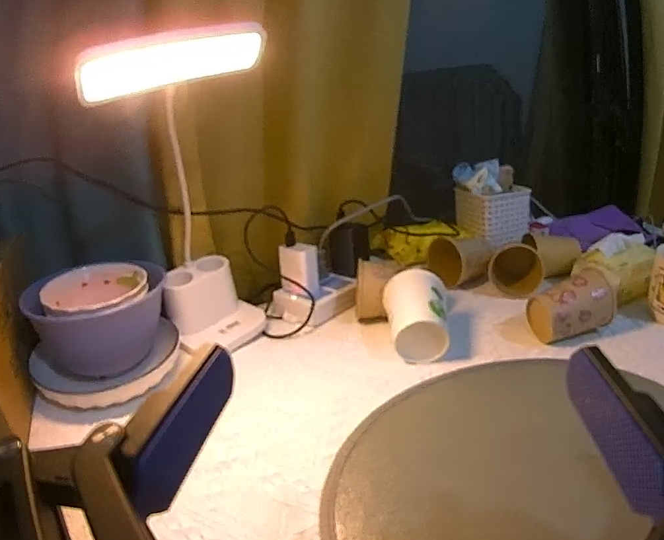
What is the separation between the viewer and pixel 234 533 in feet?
0.69

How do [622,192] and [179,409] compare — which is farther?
[622,192]

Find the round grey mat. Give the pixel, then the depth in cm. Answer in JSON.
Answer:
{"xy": [465, 501], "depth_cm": 21.9}

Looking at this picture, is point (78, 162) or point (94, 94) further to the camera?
point (78, 162)

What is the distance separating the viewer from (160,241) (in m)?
0.44

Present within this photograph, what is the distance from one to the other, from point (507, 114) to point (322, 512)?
1.05m

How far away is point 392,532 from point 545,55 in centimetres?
132.5

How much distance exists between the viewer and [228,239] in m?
0.49

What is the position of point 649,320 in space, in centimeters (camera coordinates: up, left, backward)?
(-7.1, -37.6, -37.5)

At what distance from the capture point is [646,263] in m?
0.41

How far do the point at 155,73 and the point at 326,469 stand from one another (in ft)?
1.02

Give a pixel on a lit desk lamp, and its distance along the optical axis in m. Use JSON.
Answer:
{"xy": [173, 65], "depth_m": 0.262}

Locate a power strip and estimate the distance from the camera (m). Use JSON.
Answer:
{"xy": [314, 297], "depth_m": 0.491}

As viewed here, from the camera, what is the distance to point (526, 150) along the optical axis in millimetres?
1045

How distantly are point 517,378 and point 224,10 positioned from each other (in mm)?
508

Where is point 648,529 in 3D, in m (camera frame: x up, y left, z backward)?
(-0.168, -0.181, -0.151)

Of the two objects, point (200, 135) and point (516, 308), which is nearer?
point (200, 135)

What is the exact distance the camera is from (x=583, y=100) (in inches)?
38.58

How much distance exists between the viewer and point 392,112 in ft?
1.71

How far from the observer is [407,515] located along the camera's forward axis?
8.53 inches
